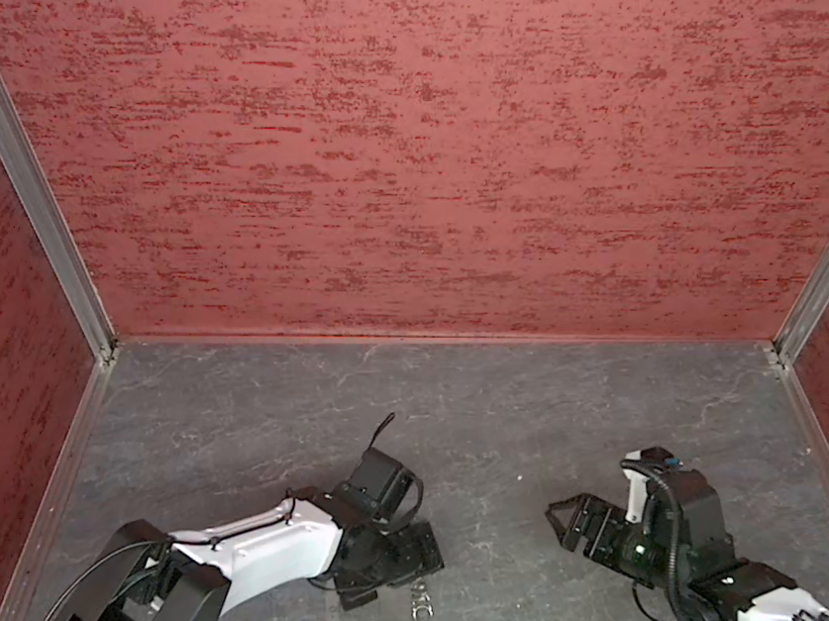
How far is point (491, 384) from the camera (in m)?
1.184
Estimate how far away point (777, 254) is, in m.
1.139
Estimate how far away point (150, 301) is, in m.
1.212
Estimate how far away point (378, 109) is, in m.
0.944
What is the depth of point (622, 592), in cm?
94.9
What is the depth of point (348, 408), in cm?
115.2
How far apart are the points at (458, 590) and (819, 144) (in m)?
0.787
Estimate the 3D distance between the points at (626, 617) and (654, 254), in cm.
56.2
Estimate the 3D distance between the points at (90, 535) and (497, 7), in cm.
86.3
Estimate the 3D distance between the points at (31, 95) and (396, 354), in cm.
63.9
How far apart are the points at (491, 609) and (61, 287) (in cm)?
83.5
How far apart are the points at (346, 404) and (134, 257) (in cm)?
41.4
